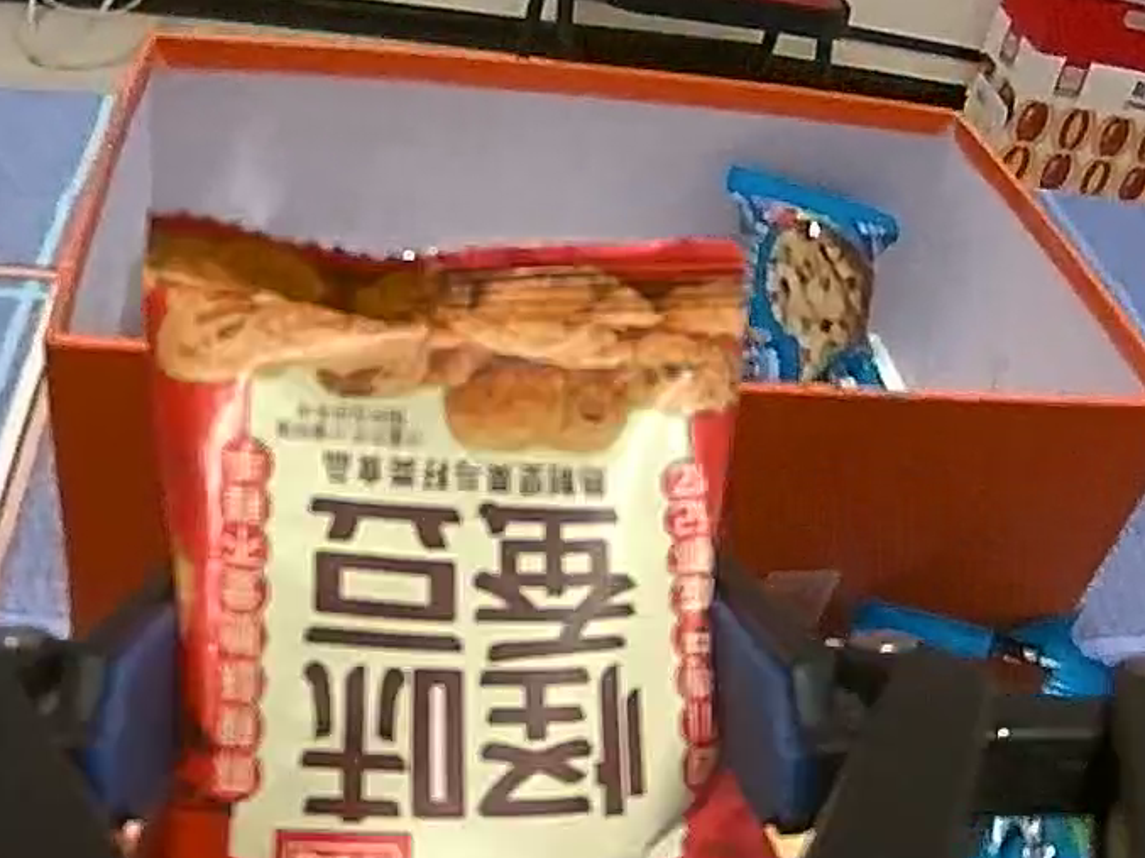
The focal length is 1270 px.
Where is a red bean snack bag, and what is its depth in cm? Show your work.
Position in the image: (442, 483)
Opposite edges: (176, 589), (712, 558)
Span in pixels = sqrt((712 - 176)^2 + (589 - 558)^2) = 537 px
Actual span ≈ 6.1 cm
Distance from the camera = focal length * actual span / span in pixels = 1270 * 6.1 / 537 = 14.4 cm
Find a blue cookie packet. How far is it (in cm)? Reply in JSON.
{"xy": [809, 246], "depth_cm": 42.7}
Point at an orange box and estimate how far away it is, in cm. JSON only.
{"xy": [978, 491], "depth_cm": 30.3}
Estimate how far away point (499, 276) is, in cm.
15.9
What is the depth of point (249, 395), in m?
0.143
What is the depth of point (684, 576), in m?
0.141
